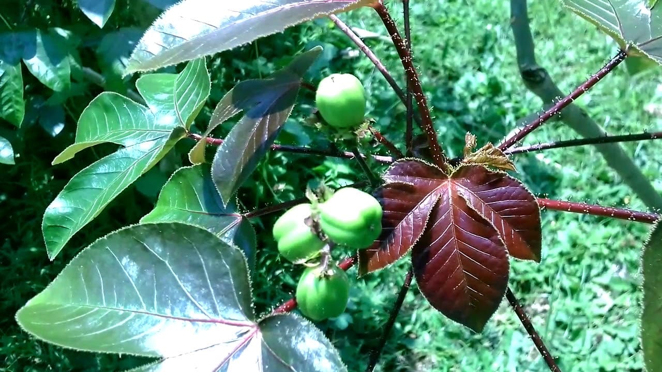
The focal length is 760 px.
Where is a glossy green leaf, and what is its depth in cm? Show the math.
Pixel: (172, 308)
Opposite edges: (53, 281), (336, 353)
Apparent span = √((336 - 53)² + (353 - 281)²) = 292 px
Real span ≈ 6.4 cm
Depth = focal length · real span / apparent span = 760 · 6.4 / 292 = 16.7 cm
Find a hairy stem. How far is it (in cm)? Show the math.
Pixel: (300, 150)
Opposite edges: (187, 134), (392, 160)
Apparent span = √((392 - 187)² + (160 - 134)²) = 207 px
Real span ≈ 5.5 cm
Depth = focal length · real span / apparent span = 760 · 5.5 / 207 = 20.2 cm
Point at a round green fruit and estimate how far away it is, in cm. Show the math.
Pixel: (351, 218)
Opposite edges: (319, 204), (380, 231)
Apparent span = √((380 - 319)² + (231 - 204)²) = 67 px
Real span ≈ 1.4 cm
Depth = focal length · real span / apparent span = 760 · 1.4 / 67 = 15.9 cm
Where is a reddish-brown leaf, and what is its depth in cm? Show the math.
Pixel: (461, 262)
Opposite edges: (445, 183), (475, 331)
Apparent span = √((475 - 445)² + (331 - 183)²) = 151 px
Real span ≈ 3.3 cm
Depth = focal length · real span / apparent span = 760 · 3.3 / 151 = 16.6 cm
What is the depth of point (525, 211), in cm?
16.6
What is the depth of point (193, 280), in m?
0.170
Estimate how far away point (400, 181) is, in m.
0.168
